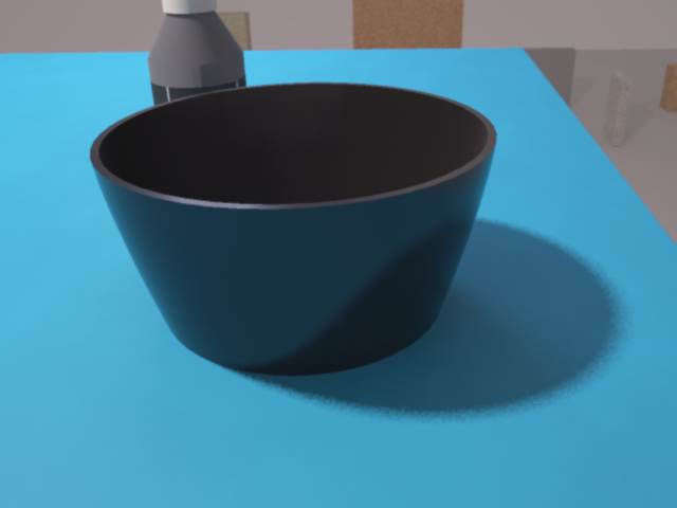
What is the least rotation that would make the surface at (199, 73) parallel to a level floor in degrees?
90
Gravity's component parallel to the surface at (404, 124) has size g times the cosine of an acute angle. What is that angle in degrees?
11
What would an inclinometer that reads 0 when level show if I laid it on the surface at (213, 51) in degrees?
59
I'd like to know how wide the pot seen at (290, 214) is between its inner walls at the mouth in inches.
6.3
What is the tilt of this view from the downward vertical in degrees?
63
